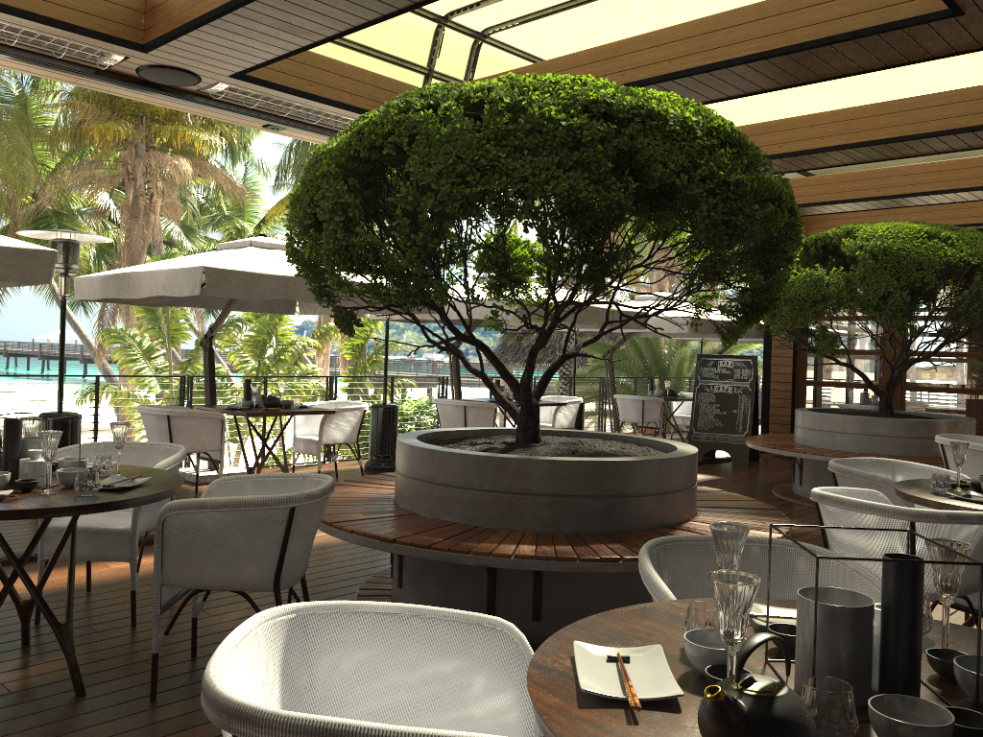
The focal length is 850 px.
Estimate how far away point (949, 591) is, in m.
1.630
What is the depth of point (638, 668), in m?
1.474
